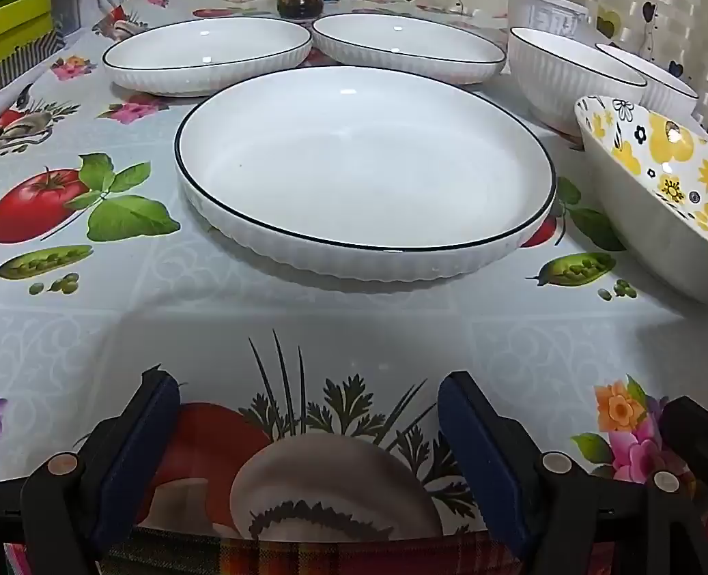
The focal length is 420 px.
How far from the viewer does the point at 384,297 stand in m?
0.15

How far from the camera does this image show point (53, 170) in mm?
202

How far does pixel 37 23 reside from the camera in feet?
1.20

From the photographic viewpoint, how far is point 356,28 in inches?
14.39

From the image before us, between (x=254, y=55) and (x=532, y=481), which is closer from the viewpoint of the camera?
(x=532, y=481)

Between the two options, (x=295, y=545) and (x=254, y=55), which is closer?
(x=295, y=545)

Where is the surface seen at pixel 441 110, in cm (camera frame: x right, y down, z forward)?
(5.5, -10.5, 23.3)

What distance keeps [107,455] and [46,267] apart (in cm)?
12.4

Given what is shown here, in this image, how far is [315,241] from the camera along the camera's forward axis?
12.5 centimetres

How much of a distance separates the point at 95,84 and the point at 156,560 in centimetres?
38.8

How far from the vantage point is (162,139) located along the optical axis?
227mm

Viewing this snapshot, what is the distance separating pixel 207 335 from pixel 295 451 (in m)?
0.05

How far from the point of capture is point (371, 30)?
1.223ft

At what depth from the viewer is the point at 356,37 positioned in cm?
36.5

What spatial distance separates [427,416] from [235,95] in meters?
0.19

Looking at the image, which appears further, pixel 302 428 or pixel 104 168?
pixel 104 168

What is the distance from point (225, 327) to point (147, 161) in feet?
0.43

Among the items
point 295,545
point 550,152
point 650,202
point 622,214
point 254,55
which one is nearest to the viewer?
point 295,545

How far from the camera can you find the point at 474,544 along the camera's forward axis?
0.10 m

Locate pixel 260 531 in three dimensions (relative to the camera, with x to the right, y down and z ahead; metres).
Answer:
(-0.023, 0.065, 0.095)

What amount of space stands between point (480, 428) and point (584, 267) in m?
0.13

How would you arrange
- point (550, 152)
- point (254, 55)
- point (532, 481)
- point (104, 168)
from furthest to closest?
point (254, 55), point (550, 152), point (104, 168), point (532, 481)

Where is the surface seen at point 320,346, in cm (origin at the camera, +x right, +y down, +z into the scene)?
(-1.1, 1.9, 13.8)
